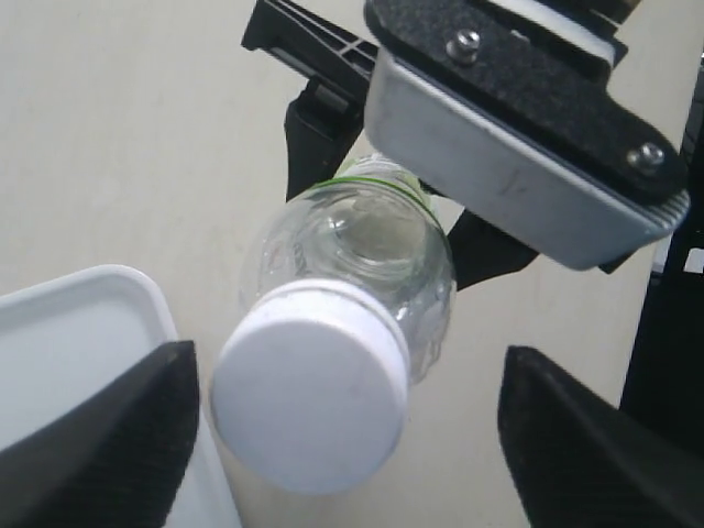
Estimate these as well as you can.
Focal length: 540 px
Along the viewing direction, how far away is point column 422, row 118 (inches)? Roughly 4.6 inches
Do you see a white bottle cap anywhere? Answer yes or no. Yes
